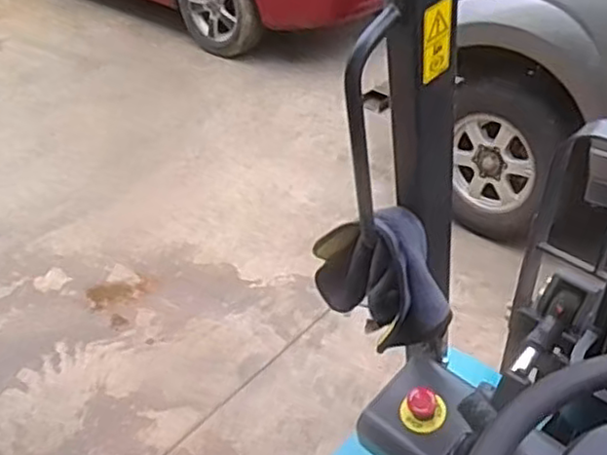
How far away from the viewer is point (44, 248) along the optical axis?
2.65 m

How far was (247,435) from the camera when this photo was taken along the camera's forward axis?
2.04m

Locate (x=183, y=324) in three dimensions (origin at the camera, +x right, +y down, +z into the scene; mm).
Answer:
(-419, 348, 2391)

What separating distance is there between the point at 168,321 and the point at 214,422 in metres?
0.46

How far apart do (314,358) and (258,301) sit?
13.70 inches

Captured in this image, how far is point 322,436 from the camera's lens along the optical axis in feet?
6.55

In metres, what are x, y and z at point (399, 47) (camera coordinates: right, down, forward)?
(0.085, -0.156, 0.593)

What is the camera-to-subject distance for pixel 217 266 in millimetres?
2616

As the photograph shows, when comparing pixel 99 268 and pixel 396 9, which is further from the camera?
pixel 99 268

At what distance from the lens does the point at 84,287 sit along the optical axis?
252.7 centimetres

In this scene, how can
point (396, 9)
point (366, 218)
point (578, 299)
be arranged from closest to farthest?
point (396, 9) < point (366, 218) < point (578, 299)

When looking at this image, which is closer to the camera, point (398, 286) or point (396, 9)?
point (396, 9)

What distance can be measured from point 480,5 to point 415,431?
186.1 centimetres

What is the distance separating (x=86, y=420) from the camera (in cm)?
208.9

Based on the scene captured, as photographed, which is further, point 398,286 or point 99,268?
point 99,268

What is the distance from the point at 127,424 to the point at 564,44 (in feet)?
6.13

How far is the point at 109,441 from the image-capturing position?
201.4 centimetres

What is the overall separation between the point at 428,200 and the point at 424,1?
0.23 m

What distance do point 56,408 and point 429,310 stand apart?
172.5cm

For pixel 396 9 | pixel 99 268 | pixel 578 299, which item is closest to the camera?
pixel 396 9

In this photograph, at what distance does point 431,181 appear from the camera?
71.6cm

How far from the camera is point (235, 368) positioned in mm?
2252

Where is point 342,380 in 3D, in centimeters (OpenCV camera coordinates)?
(12.9, 49.7, 215.2)
